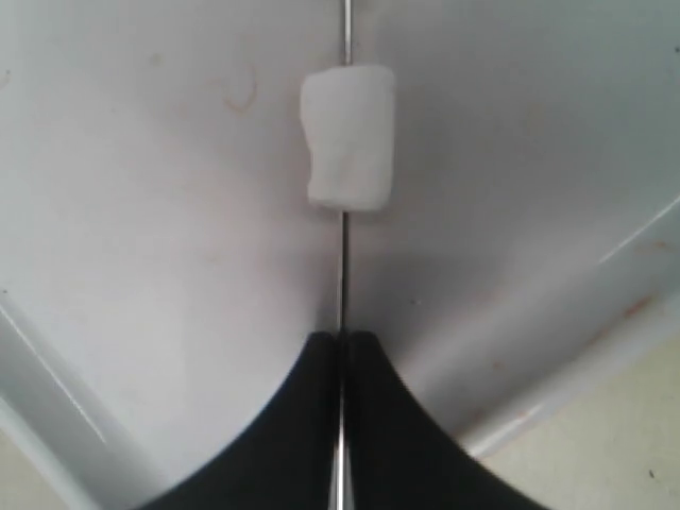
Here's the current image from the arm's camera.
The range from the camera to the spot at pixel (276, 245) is 11 cm.
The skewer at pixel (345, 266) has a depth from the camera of 11 cm.
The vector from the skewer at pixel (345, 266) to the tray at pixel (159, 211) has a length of 4 cm.
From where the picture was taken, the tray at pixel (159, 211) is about 11 cm away.
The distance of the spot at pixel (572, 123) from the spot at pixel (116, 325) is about 10 cm.
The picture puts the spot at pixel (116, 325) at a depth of 12 cm.
